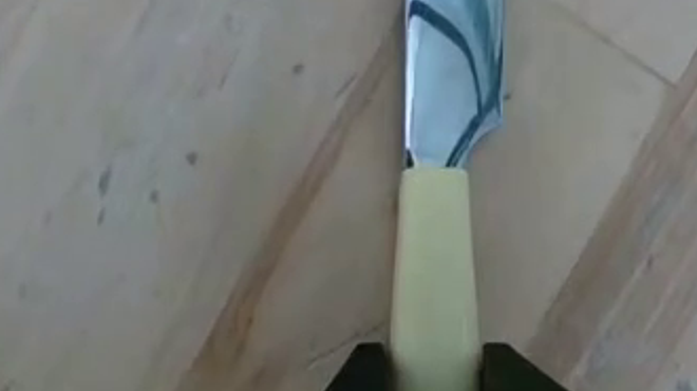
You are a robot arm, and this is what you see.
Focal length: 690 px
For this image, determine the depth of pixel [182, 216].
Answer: 0.100 meters
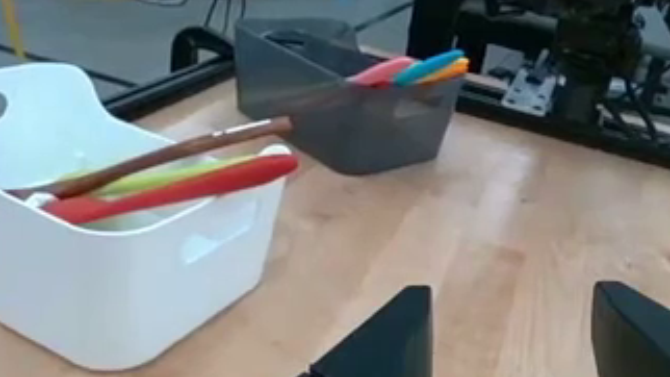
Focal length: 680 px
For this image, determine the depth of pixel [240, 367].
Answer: 0.343 meters
